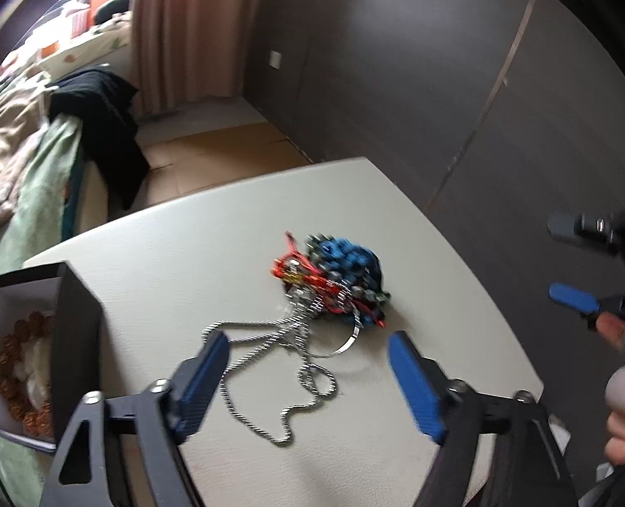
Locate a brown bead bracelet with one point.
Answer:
[11,376]

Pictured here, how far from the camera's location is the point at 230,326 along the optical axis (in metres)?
0.16

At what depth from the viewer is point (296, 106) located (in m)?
0.99

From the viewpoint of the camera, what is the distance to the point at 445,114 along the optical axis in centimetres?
48.7

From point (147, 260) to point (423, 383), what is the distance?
0.668ft

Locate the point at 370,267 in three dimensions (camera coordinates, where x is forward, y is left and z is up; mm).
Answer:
(178, -41, -10)

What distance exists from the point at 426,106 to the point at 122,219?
662 millimetres

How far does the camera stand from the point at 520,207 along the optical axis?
0.41 meters

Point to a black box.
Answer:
[77,334]

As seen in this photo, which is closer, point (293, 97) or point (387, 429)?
point (387, 429)

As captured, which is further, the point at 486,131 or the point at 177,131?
the point at 177,131

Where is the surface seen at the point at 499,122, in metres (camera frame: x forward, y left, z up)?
(0.381, -0.395, 0.283)

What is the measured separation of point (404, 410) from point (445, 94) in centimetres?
63.3

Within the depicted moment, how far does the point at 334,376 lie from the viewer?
0.507ft

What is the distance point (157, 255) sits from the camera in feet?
0.59

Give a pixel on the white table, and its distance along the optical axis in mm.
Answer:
(206, 251), 192 mm

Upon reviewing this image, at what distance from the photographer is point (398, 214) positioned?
0.26 meters

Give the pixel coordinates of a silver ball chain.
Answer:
(281, 372)

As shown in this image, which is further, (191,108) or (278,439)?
(191,108)

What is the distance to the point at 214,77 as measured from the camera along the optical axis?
115.6 centimetres

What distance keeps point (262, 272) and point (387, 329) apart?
0.10 metres
